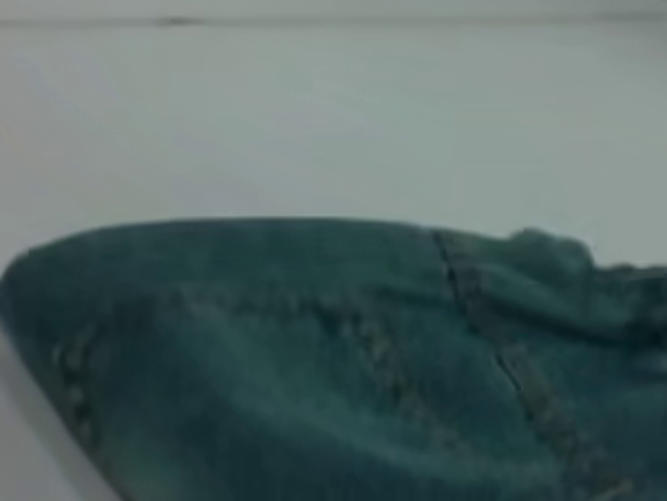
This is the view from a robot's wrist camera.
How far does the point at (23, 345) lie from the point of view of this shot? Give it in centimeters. The camera is separated from the point at (23, 345) by 35.9 cm.
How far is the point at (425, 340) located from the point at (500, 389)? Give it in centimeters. The straight-line distance between the point at (425, 340) and the point at (500, 389) is 2.7 cm.
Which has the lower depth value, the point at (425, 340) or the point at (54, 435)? Of the point at (425, 340) and the point at (54, 435), the shallower in depth is the point at (54, 435).
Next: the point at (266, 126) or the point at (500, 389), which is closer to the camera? Between the point at (266, 126) and the point at (500, 389), the one closer to the camera is the point at (500, 389).
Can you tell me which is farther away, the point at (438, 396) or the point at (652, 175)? Given the point at (438, 396) and the point at (652, 175), the farther one from the lens is the point at (652, 175).
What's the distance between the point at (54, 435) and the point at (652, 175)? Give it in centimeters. Measured point to point, the point at (54, 435) and the point at (652, 175) are 41.1 cm apart.
